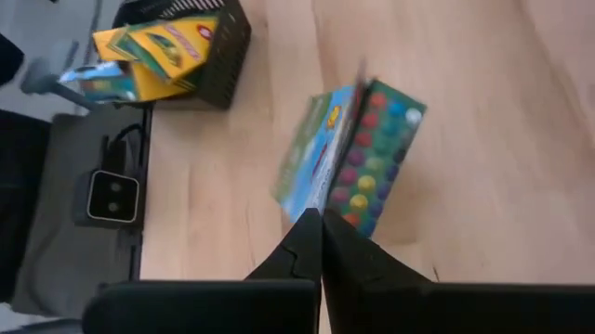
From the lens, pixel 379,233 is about 19 cm away.
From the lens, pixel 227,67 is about 26 cm away.
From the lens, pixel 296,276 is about 6 cm away.
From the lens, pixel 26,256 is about 63 cm away.
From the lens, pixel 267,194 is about 24 cm away.
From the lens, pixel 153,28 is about 21 cm away.
